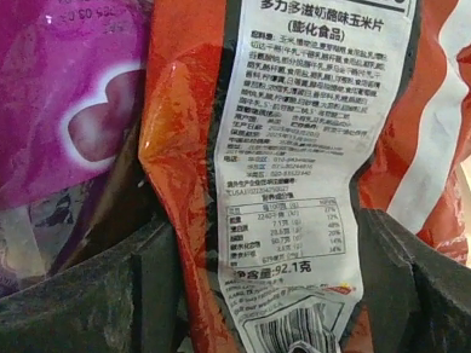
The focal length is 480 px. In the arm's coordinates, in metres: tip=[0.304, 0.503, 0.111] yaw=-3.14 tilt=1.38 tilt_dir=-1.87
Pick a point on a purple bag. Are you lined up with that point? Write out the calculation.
Purple bag: pixel (23, 58)
Where the gripper would land if lowered straight down: (272, 215)
Offset right in the image ≈ -0.075 m
Offset up in the image ≈ 0.024 m
Image right, in the arm's axes = (cos(yaw), sin(yaw)) = (cos(-3.14), sin(-3.14)) = (-1.000, -0.002)
Image up, in the arm's axes = (-sin(yaw), cos(yaw)) = (0.002, -1.000)
Move = offset right × image right + offset up × image up = -0.075 × (-1.000, -0.002) + 0.024 × (0.002, -1.000) = (0.075, -0.024) m
New position = tip + move = (0.304, 0.503) + (0.075, -0.024) = (0.379, 0.479) m
Distance to move = √(0.075² + (-0.024)²) = 0.079 m
Lined up (within 0.02 m)? 0.079 ≥ 0.02, so no
